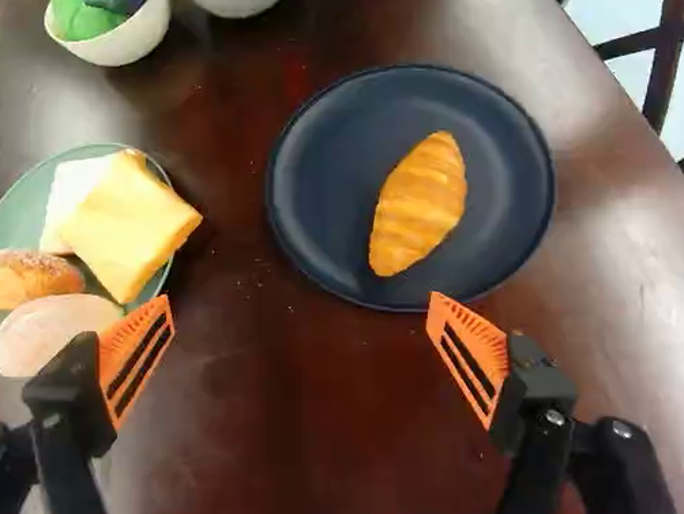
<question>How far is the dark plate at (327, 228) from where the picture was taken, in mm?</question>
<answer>Maybe 313 mm.</answer>
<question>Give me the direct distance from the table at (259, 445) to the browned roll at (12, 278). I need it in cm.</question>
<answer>Somewhere around 27 cm.</answer>
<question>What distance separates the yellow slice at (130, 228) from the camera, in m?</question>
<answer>Approximately 0.31 m.</answer>
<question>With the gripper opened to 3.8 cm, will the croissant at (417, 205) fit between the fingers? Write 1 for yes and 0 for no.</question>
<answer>0</answer>
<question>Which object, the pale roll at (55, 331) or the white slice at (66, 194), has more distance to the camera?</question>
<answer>The white slice is the more distant one.</answer>
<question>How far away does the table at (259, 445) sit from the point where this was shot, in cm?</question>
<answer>It's about 27 cm away.</answer>
